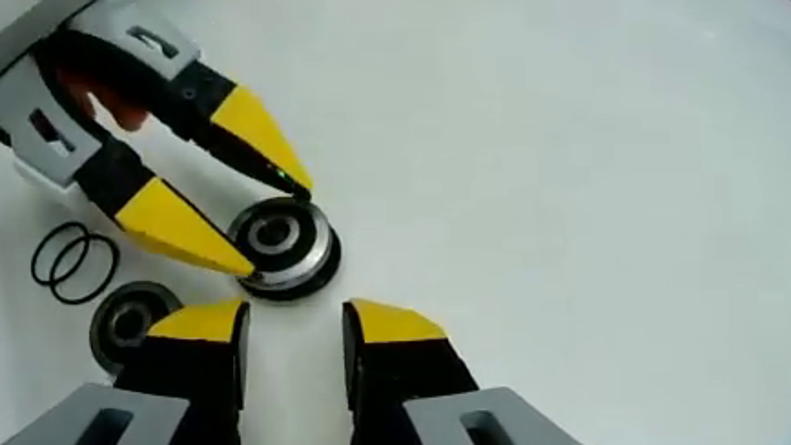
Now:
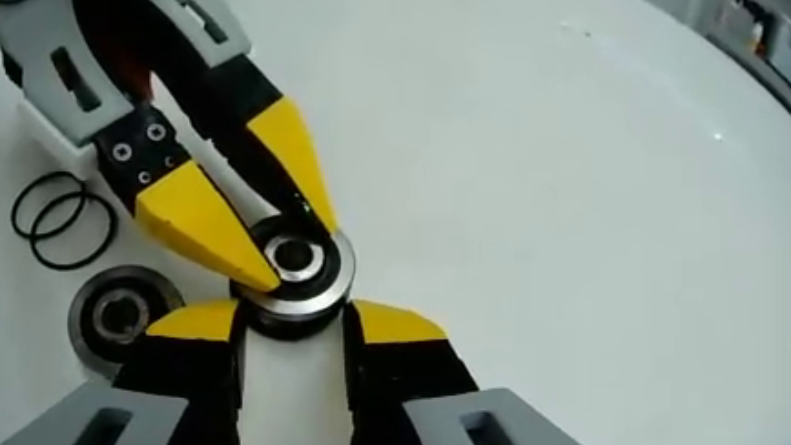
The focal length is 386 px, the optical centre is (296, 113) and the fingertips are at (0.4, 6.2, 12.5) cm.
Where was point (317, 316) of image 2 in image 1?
[299, 283]
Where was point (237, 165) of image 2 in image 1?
[218, 154]
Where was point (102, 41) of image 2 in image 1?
[68, 92]
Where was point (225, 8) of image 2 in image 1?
[172, 28]
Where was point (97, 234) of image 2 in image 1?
[103, 265]
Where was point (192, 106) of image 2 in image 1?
[168, 117]
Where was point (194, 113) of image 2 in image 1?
[172, 122]
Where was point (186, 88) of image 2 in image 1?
[160, 103]
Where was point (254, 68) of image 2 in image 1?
[208, 70]
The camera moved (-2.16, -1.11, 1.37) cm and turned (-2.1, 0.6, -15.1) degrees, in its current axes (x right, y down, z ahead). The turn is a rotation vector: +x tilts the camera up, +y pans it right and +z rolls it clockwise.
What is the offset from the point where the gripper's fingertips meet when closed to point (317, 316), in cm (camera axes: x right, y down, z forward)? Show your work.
In image 1: (299, 283)
Lens distortion: too large to triangulate
Estimated depth ≈ 10.8 cm
Right of the camera ≈ 0.7 cm
Down from the camera ≈ 6.3 cm
Offset = (right, down, depth) - fingertips = (0.7, 6.3, 10.8) - (0.4, 6.2, 12.5) = (0.3, 0.1, -1.7) cm
Between the fingers? yes
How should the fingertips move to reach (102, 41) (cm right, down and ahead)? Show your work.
In image 1: (68, 92)
Lens distortion: too large to triangulate
Estimated depth ≈ 13.4 cm
Right of the camera ≈ -7.5 cm
Down from the camera ≈ -2.8 cm
Offset = (right, down, depth) - fingertips = (-7.5, -2.8, 13.4) - (0.4, 6.2, 12.5) = (-7.9, -9.0, 0.9) cm
Between the fingers? no
